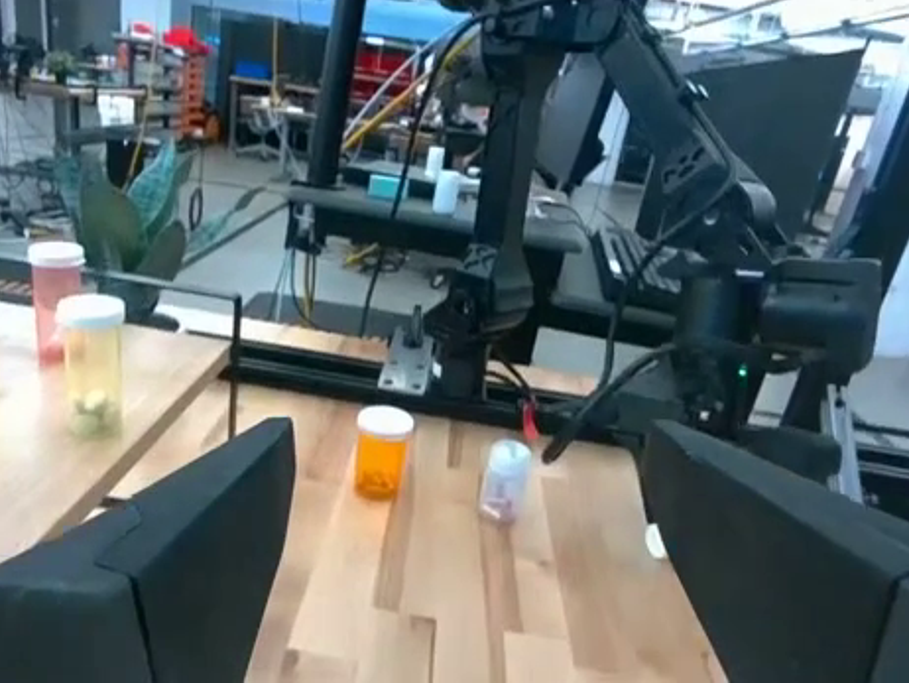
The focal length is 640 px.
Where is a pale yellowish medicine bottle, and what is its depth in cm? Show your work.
Pixel: (87, 311)
Edges: (90, 296), (90, 435)
Size in pixels = 435 − 296 = 139 px
True size ≈ 6.5 cm
Distance from the camera = focal length × true size ÷ size in pixels = 640 × 6.5 ÷ 139 = 29.9 cm
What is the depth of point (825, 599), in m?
0.066
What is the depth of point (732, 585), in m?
0.081
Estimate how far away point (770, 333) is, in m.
0.451
